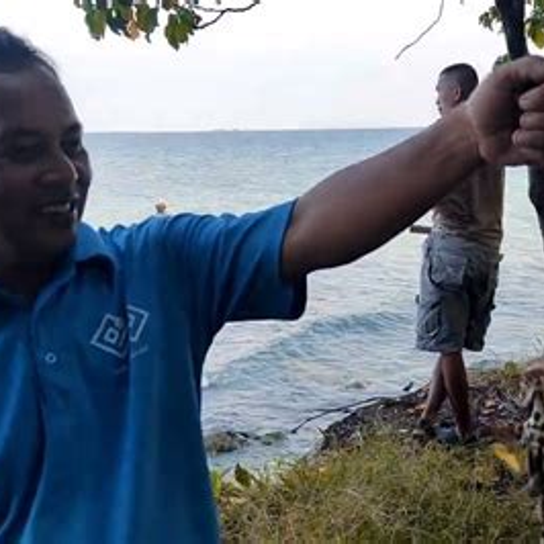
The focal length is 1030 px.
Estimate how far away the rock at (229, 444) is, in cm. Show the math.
Endpoints: (205, 445), (249, 437)
Actual span ~ 31.4 cm
Span in pixels = sqrt((249 - 205)**2 + (445 - 437)**2) = 45 px
Distance from the camera = focal length * actual span / span in pixels = 1030 * 31.4 / 45 = 718.7 cm
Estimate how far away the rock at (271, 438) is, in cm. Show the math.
Endpoints: (258, 440), (287, 436)
Actual span ~ 20.9 cm
Span in pixels = sqrt((287 - 258)**2 + (440 - 436)**2) = 29 px
Distance from the camera = focal length * actual span / span in pixels = 1030 * 20.9 / 29 = 742.3 cm
